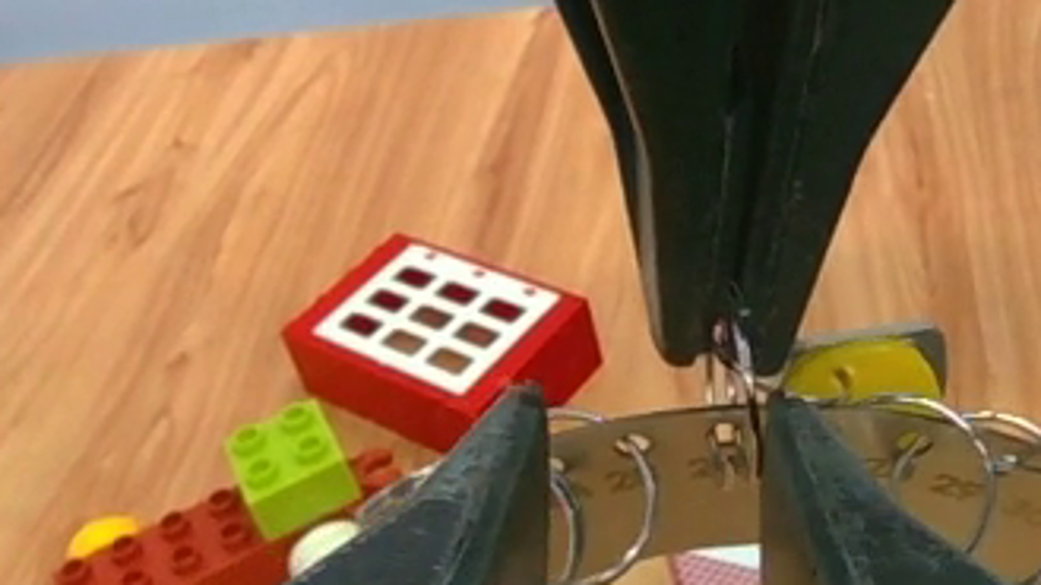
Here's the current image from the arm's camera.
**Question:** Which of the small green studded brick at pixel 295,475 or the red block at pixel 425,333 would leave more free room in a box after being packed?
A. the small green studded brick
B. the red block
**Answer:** A. the small green studded brick

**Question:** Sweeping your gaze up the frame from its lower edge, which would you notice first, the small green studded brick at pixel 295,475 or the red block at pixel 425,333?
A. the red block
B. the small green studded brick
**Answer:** B. the small green studded brick

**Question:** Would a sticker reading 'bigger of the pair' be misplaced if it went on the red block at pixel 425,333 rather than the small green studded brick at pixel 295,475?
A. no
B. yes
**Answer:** A. no

